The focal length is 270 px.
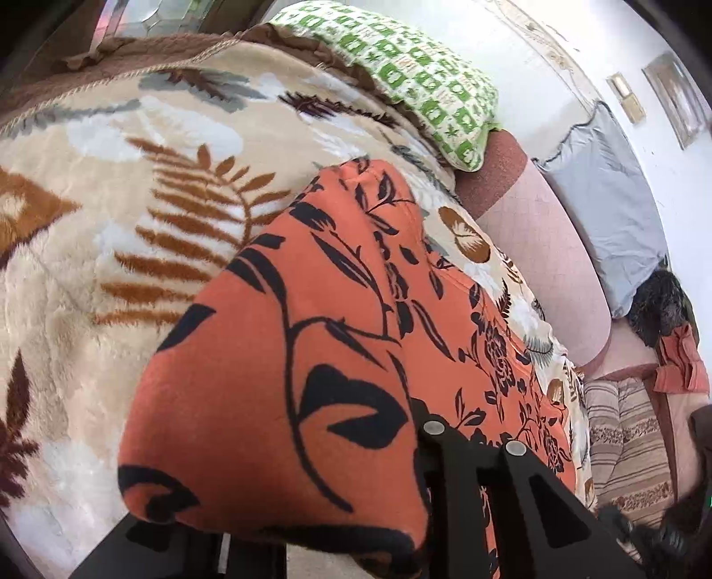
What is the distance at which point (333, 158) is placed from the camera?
0.243 metres

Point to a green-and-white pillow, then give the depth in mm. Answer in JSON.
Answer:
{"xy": [414, 76], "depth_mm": 335}

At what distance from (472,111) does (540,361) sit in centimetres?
46.3

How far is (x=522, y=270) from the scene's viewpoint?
555 mm

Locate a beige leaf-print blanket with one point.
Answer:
[111, 201]

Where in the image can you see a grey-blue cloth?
[610, 201]

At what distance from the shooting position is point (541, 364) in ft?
1.315

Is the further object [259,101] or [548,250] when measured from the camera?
[548,250]

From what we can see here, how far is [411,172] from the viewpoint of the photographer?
35.6 centimetres

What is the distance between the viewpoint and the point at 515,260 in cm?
54.9

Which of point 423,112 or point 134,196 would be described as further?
point 423,112

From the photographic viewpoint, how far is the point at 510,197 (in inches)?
19.18

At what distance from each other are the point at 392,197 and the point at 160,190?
17.0cm

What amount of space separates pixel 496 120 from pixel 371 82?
51.2 cm

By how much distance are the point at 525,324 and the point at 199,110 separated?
1.777ft

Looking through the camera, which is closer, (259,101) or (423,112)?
(259,101)

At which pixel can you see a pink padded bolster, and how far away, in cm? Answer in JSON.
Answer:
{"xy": [548, 250], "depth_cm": 51.8}

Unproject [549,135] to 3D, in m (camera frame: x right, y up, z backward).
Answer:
(0.583, 0.513, -0.540)

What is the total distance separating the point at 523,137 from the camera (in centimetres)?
58.8

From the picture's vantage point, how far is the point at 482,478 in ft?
0.215

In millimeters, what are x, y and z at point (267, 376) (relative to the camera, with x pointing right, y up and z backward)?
(-21, -17, -62)
